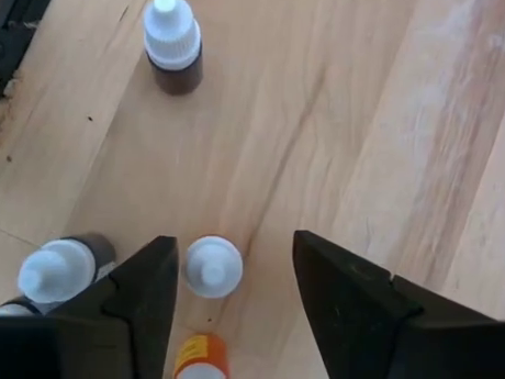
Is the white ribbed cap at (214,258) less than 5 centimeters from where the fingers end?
Yes
